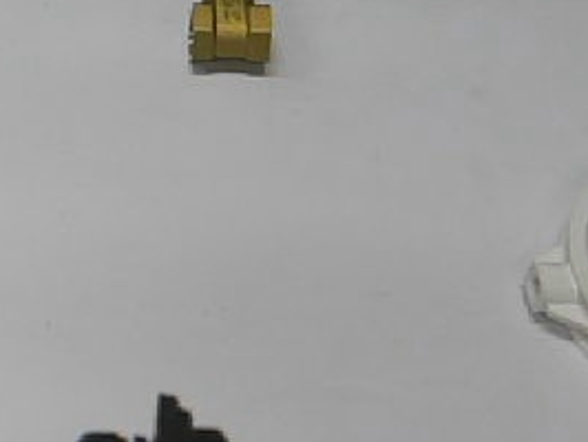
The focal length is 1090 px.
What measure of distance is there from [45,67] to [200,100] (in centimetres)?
6.8

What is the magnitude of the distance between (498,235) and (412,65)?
0.319 ft

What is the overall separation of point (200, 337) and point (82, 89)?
13.2cm

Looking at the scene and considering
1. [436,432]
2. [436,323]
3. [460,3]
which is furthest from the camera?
[460,3]

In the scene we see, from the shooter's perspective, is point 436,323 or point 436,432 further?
point 436,323

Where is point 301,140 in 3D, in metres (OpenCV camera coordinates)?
(0.003, -0.033, 0.454)

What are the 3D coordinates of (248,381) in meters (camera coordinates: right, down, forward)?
(-0.015, 0.055, 0.374)

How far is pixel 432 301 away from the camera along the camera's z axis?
0.409 m

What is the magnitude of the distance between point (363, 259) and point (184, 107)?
0.102 m

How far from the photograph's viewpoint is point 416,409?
1.240 ft

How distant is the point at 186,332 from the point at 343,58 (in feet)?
0.537

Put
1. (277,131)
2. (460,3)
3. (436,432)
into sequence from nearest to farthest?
(436,432), (277,131), (460,3)

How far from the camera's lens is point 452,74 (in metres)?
0.492

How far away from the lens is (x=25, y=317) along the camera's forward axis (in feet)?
1.235

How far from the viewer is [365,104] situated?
1.550 feet

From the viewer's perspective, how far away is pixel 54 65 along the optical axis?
0.460 metres

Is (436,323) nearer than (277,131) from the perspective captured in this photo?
Yes

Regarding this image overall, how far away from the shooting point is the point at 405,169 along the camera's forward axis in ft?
1.480

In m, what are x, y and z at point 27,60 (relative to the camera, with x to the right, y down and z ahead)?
(-0.114, -0.069, 0.460)

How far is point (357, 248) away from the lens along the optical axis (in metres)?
0.420

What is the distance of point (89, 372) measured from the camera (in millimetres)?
367

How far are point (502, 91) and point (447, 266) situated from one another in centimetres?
10.5
